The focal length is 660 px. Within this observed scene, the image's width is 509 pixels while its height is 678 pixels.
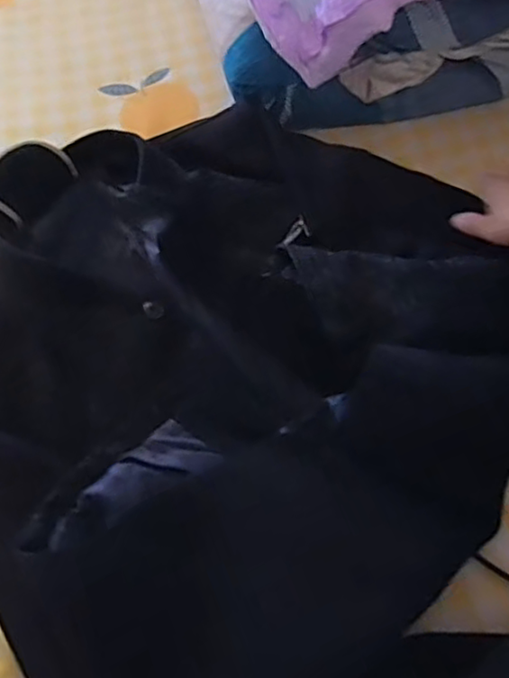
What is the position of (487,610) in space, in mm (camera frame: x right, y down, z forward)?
(186, 210, 556)

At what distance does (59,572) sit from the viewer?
0.51 meters

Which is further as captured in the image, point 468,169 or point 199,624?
point 468,169

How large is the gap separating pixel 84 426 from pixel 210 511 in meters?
0.13

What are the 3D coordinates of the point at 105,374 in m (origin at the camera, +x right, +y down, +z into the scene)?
(-0.135, 0.027, 0.609)

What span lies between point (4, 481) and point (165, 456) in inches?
5.19

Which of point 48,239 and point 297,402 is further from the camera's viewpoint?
point 48,239

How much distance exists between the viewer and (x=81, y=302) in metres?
0.63

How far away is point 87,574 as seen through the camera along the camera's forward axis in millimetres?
517

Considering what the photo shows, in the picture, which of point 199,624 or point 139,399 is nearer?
point 199,624

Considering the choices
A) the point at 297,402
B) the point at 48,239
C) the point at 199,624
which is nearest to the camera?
the point at 199,624

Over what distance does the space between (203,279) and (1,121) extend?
34.1 centimetres

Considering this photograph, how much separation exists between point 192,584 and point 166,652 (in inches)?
1.86

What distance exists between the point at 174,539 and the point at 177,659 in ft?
0.26

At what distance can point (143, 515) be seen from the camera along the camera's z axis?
541mm

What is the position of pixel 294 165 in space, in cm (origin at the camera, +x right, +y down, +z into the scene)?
(4.2, -18.7, 67.6)

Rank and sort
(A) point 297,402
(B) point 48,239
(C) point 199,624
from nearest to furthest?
(C) point 199,624 < (A) point 297,402 < (B) point 48,239

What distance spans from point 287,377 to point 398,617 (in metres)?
0.20

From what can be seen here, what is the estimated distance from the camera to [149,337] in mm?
624

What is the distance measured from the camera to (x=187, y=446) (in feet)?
1.87

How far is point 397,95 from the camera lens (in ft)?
2.40

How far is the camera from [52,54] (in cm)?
80.0

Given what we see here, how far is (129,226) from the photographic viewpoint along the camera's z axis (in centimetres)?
67.2
